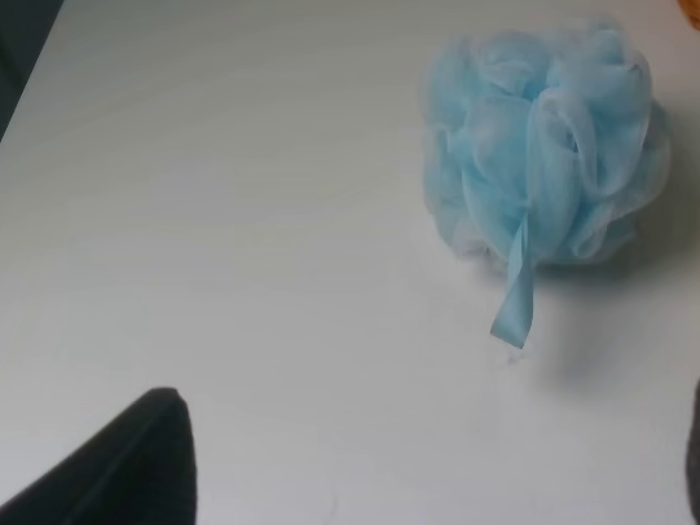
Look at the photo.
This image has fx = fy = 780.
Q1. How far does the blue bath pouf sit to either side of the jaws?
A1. 6.5 centimetres right

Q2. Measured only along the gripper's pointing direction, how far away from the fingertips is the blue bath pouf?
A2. Approximately 26.2 centimetres

